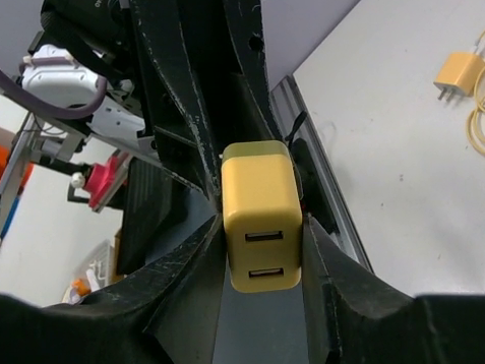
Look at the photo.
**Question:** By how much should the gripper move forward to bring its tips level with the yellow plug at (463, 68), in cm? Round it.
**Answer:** 31 cm in the pointing direction.

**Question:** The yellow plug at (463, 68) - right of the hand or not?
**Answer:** Yes

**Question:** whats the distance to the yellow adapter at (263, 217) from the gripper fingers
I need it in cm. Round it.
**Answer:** It measures 2 cm.

